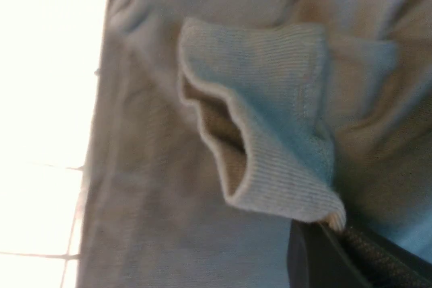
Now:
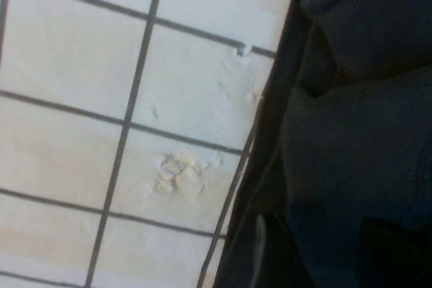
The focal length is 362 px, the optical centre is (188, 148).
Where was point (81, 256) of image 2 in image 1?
out of view
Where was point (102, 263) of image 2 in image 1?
out of view
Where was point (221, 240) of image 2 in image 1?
[73, 261]
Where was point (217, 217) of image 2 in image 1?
[64, 235]
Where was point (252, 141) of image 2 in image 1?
[91, 157]
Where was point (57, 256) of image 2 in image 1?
out of view
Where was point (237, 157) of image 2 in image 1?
[78, 173]
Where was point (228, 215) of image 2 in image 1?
[76, 232]
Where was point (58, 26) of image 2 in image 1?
out of view
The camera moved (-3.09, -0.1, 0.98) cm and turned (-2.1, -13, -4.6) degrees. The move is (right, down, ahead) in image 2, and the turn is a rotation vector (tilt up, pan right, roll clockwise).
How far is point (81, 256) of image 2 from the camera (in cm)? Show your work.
In image 1: out of view, so can't triangulate
Estimated depth ≈ 15.6 cm
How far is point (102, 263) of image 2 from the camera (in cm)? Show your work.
In image 1: out of view, so can't triangulate
Estimated depth ≈ 15.8 cm
